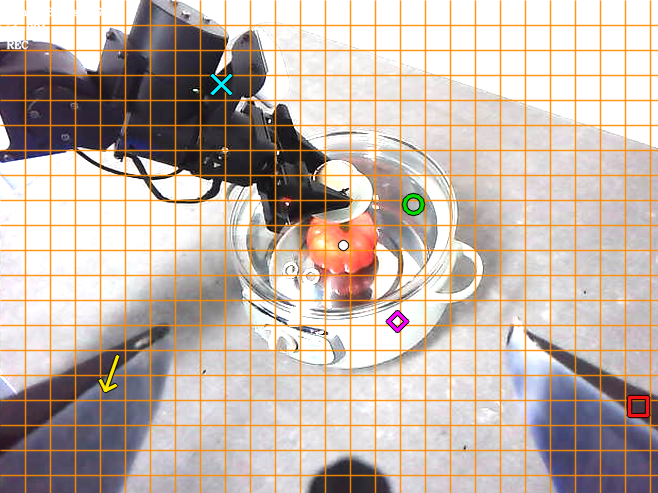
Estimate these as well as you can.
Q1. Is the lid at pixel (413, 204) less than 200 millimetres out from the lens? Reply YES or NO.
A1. NO

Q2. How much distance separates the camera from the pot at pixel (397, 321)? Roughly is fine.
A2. Roughly 459 millimetres

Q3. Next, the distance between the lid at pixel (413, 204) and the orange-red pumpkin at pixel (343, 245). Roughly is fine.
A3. Roughly 107 millimetres

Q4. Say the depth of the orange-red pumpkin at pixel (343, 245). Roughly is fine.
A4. Roughly 518 millimetres

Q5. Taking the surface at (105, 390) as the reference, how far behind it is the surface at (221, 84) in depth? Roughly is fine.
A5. Roughly 254 millimetres

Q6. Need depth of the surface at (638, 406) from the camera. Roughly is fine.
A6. Roughly 87 millimetres

